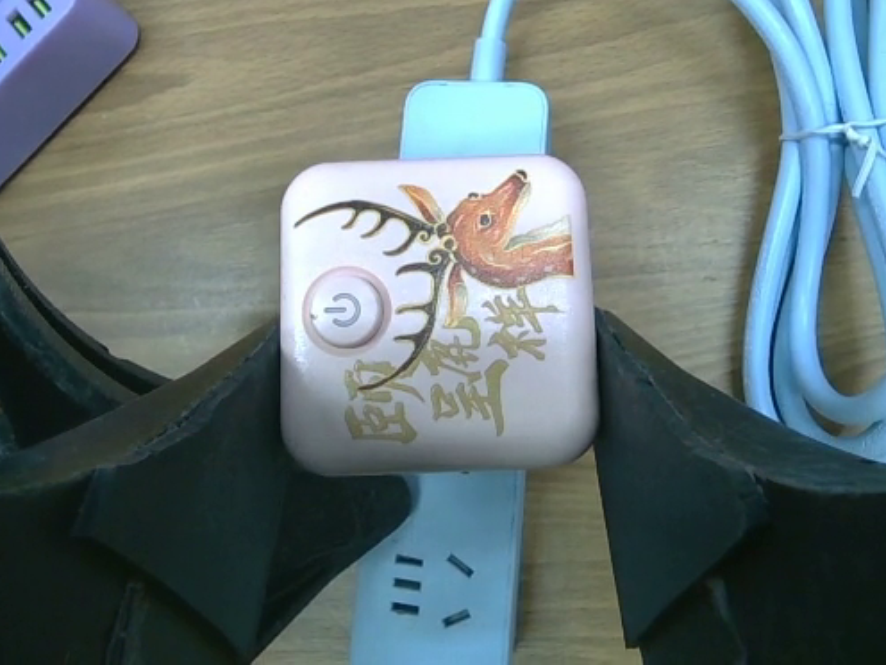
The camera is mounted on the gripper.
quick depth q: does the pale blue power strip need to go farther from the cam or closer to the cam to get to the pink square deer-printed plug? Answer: Closer.
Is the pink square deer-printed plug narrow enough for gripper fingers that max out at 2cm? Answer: No.
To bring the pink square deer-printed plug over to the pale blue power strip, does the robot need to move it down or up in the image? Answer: Down.
